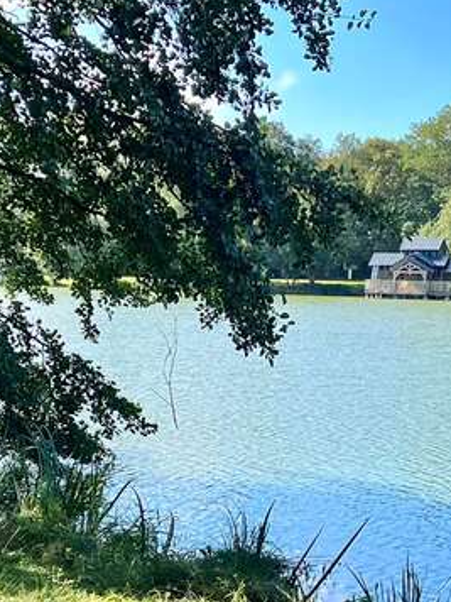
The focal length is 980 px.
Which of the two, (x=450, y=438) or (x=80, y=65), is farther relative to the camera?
(x=450, y=438)

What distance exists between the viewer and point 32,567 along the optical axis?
7.06 metres

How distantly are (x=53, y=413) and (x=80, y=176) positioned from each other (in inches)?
97.6

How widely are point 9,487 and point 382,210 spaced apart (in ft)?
14.0

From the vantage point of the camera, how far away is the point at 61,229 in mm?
9610

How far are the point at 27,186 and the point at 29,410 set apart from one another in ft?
7.01

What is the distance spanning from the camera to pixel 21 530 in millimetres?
7900

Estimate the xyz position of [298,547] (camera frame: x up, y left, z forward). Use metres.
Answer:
(-2.67, -0.79, 10.45)

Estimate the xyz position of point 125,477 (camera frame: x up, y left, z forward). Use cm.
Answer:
(-240, 135, 1327)

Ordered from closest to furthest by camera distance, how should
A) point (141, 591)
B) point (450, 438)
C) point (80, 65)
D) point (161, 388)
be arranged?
point (141, 591), point (80, 65), point (450, 438), point (161, 388)

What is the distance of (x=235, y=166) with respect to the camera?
834cm

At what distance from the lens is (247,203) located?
840cm

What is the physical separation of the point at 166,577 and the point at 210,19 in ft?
14.2

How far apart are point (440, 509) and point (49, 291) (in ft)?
18.7

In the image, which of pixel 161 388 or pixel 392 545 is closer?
pixel 392 545

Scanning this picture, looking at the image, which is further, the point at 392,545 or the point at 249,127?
the point at 392,545

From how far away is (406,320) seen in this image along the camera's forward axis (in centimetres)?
5224

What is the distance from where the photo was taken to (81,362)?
1023 cm

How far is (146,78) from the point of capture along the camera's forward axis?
8116 millimetres

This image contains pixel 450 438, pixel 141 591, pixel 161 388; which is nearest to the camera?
pixel 141 591

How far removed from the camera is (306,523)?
1148 centimetres

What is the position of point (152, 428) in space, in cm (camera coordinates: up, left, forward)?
(-134, 76, 1024)

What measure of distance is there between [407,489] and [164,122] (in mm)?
7400
